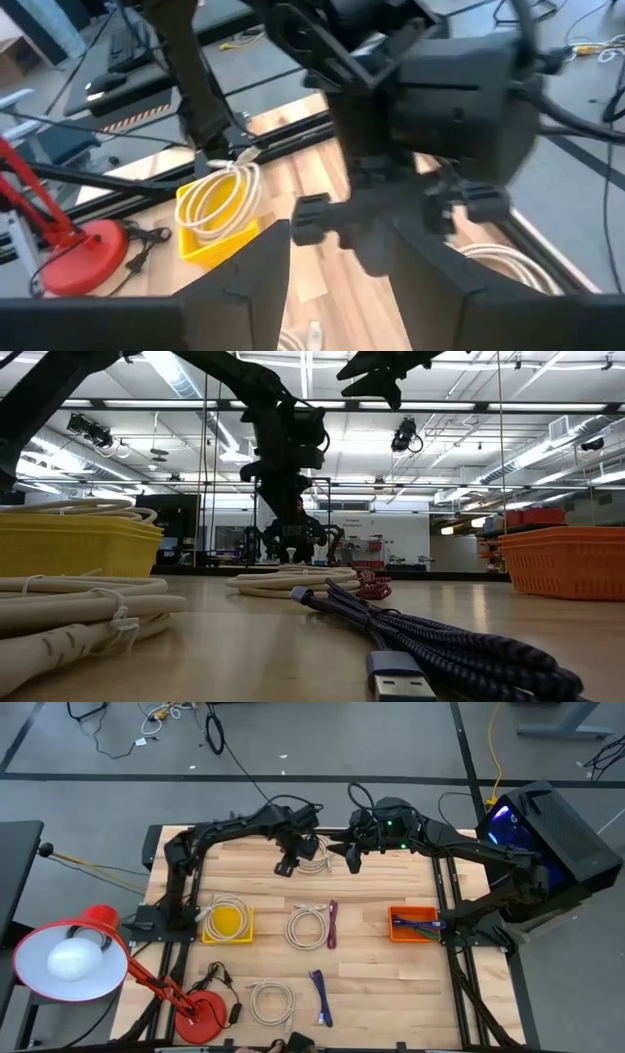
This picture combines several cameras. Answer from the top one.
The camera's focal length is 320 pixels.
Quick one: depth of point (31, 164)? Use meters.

Roughly 0.494 m from the viewpoint.

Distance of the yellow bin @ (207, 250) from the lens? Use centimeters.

The yellow bin @ (207, 250) sits about 44.9 cm away.

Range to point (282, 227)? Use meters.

Around 0.094 m.

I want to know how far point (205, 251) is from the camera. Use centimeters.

I'd estimate 45.0 cm.

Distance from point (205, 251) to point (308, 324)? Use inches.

That's roughly 6.9 in.

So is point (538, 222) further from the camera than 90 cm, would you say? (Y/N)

Y

